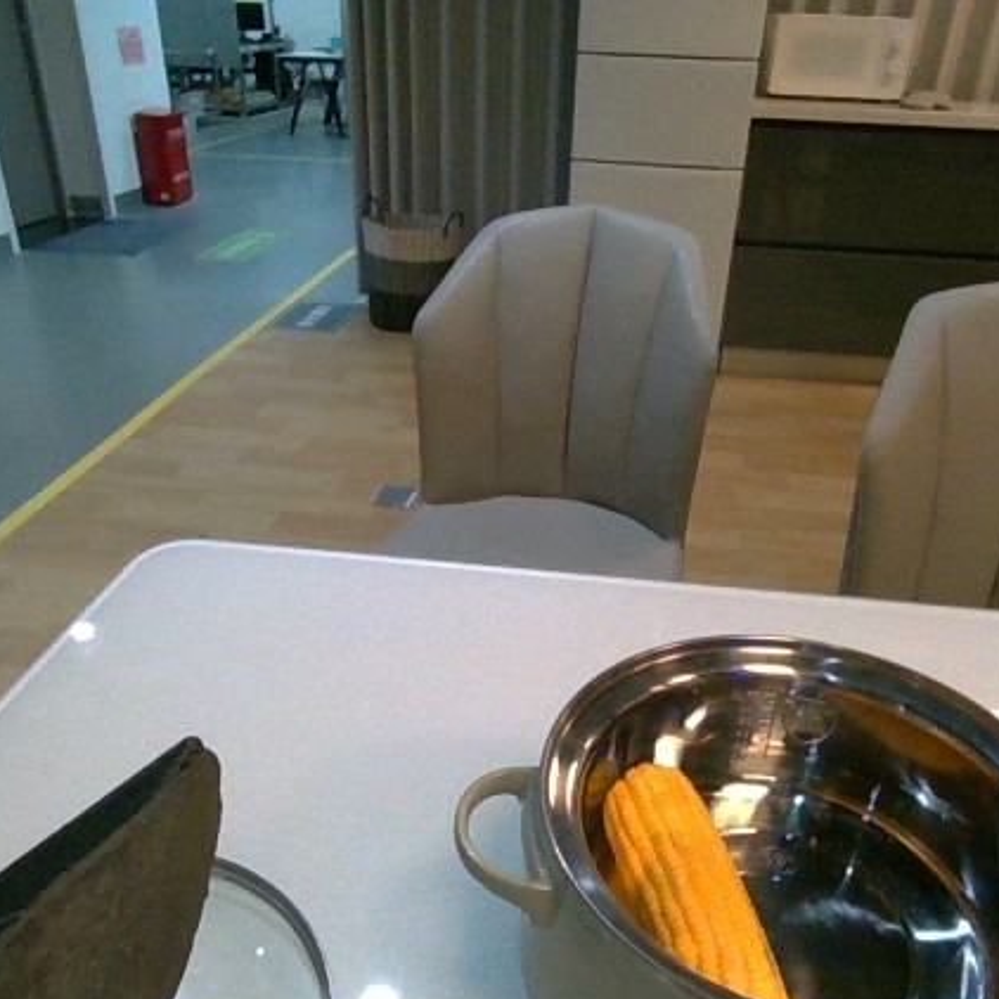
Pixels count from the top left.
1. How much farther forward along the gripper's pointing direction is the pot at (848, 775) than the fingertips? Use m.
About 0.29 m
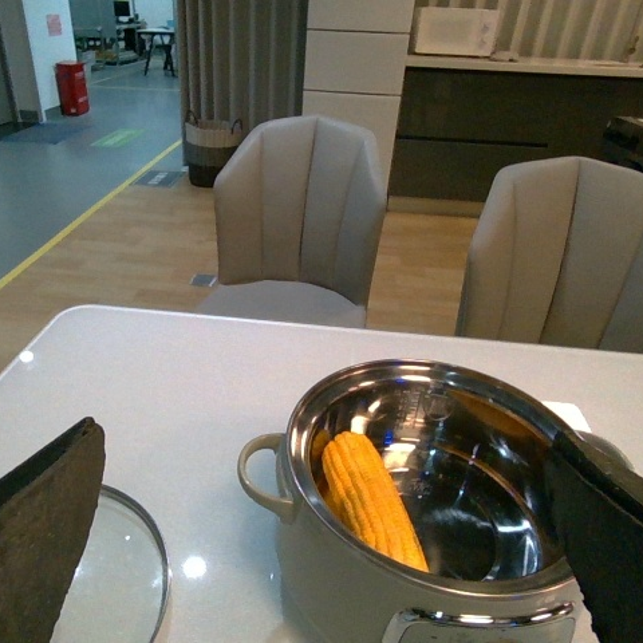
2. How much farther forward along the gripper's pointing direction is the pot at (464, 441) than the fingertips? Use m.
About 0.29 m
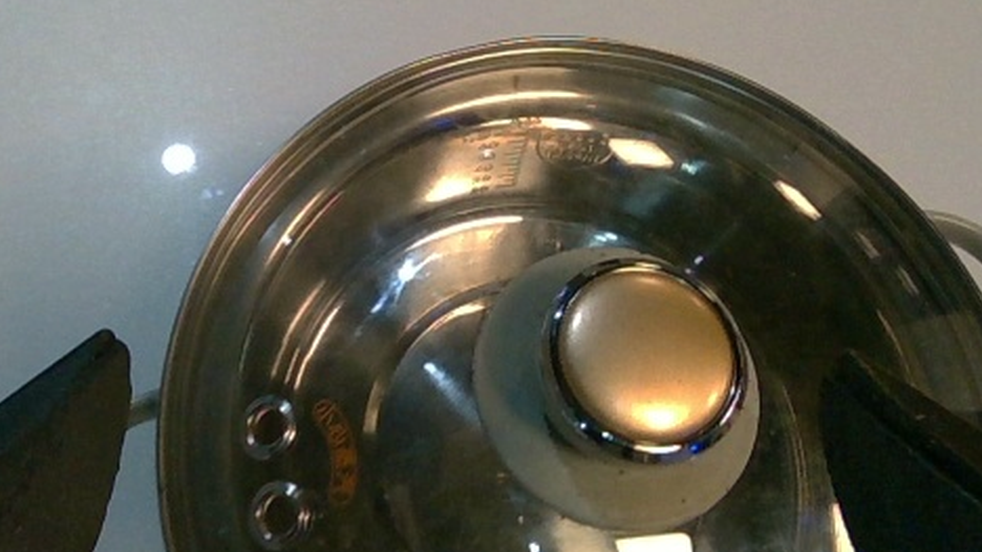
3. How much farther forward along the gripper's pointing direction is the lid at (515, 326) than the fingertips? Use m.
About 0.08 m
